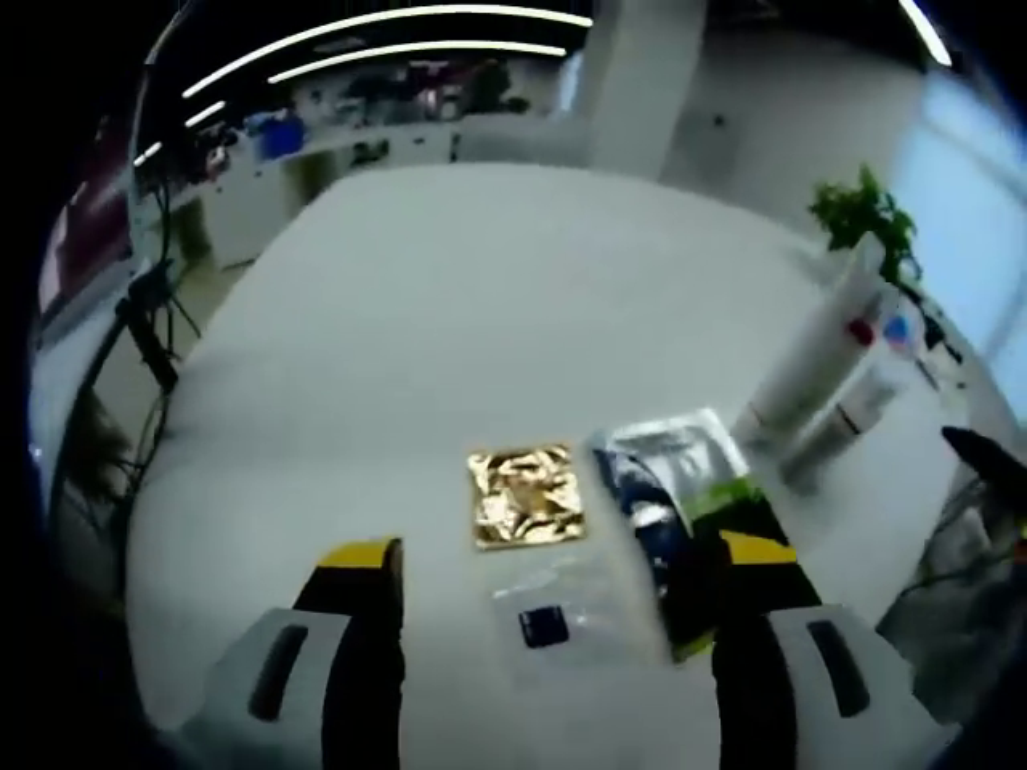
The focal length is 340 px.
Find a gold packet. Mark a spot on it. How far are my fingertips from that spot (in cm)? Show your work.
Where the fingertips would meet: pixel (539, 526), depth ~ 12.4 cm
Gold packet: pixel (523, 494), depth ~ 19.4 cm
Forward = object depth - fingertip depth = 19.4 - 12.4 = 7.0 cm
Right of the fingertips ~ -1.0 cm
Down from the fingertips ~ 0.8 cm
Total distance = sqrt(forward**2 + right**2 + down**2) = sqrt(7.0**2 + (-1.0)**2 + 0.8**2) = 7.1 cm
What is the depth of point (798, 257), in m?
0.73
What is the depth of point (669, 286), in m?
0.40
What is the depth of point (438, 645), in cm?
13.0
